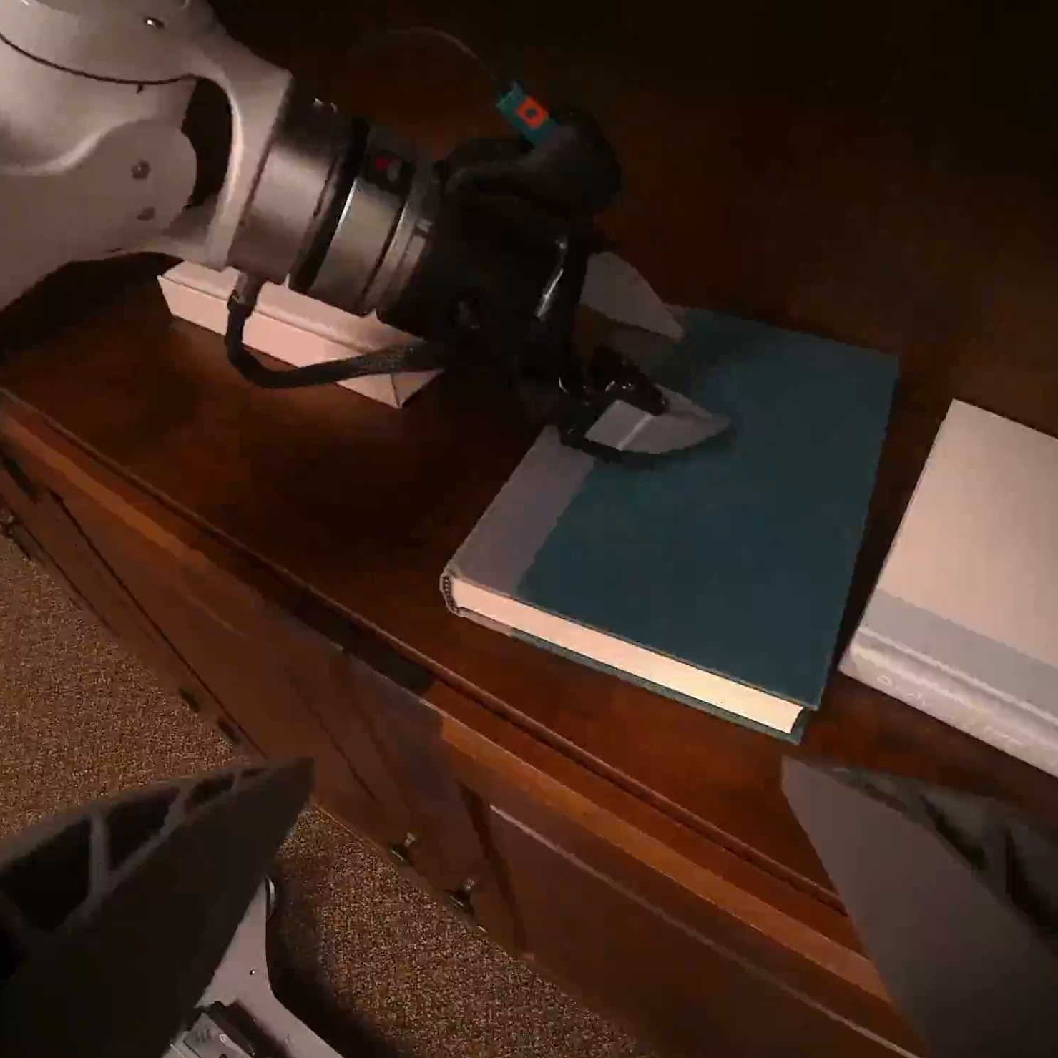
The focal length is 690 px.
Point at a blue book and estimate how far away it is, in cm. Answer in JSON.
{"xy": [695, 571], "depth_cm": 29.0}
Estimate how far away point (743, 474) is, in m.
0.324
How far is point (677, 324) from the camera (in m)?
0.388
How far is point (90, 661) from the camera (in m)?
1.235
